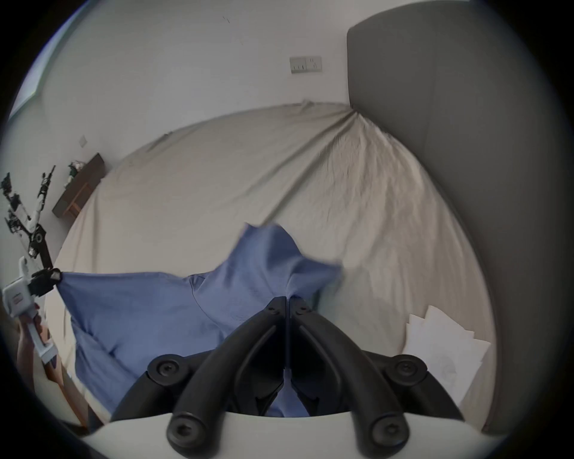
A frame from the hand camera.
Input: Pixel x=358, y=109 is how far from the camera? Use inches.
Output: 27.5 inches
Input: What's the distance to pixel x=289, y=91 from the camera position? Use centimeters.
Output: 81.2 centimeters
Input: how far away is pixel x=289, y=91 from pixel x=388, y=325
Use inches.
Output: 46.0 inches
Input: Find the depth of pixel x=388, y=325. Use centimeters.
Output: 17.7 centimeters
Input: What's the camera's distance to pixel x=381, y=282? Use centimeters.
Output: 21.4 centimeters
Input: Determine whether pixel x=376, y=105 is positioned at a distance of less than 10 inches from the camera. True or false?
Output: False
